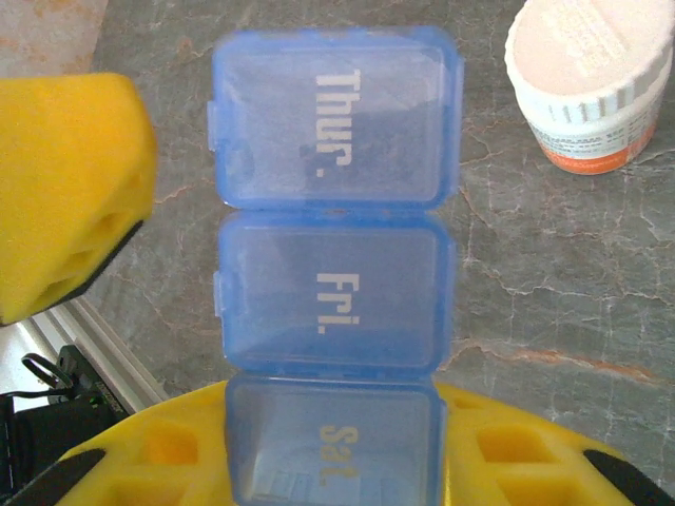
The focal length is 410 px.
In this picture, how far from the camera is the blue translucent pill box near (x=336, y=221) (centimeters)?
6.8 cm
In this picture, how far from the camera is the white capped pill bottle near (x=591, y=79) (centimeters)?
11.1 cm
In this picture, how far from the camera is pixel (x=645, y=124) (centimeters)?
14.1 cm
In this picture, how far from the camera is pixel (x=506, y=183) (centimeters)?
20.1 cm
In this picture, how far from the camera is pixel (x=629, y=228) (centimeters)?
17.2 cm
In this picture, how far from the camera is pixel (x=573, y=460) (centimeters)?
6.1 cm
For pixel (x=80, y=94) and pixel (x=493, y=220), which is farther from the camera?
Pixel (x=493, y=220)
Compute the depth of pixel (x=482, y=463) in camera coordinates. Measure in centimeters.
6.0 cm
